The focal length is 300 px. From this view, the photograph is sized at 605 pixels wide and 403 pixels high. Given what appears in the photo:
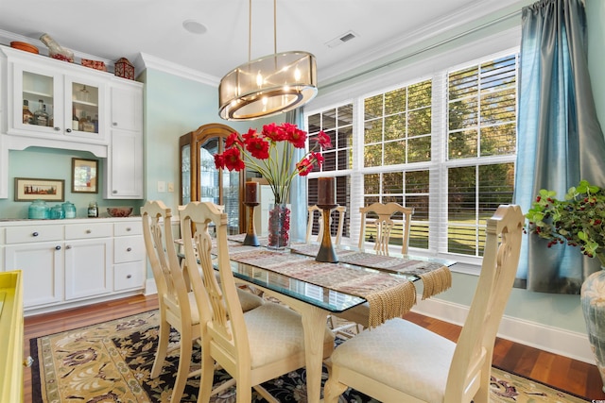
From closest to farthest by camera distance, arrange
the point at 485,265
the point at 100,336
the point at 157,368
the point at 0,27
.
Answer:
1. the point at 485,265
2. the point at 157,368
3. the point at 100,336
4. the point at 0,27

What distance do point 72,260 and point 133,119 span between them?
5.44 feet

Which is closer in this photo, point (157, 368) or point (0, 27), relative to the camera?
point (157, 368)

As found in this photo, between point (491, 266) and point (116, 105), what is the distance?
3.84 metres

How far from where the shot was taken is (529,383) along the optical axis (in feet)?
5.78

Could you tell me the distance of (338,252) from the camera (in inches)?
77.2

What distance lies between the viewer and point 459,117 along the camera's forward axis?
2693 millimetres

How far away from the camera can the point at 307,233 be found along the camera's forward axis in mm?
2758

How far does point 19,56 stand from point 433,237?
13.9 ft

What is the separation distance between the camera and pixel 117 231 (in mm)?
3148

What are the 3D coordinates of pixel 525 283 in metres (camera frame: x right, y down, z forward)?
(1.64, 0.61, 2.19)

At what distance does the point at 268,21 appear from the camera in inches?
107

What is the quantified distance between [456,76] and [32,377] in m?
3.85

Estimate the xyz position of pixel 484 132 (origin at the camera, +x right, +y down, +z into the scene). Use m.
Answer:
(1.56, -0.59, 2.56)

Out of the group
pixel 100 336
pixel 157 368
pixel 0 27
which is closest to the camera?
pixel 157 368

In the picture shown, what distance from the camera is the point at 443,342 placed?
1238 mm

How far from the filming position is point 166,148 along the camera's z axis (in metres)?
3.64

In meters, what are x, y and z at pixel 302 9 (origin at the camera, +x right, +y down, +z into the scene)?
(0.00, -1.65, 2.56)

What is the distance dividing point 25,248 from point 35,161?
3.22ft

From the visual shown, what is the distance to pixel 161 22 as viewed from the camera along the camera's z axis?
2.73 m

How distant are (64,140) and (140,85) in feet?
3.30

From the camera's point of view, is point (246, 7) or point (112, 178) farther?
point (112, 178)

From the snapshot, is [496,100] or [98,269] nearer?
[496,100]
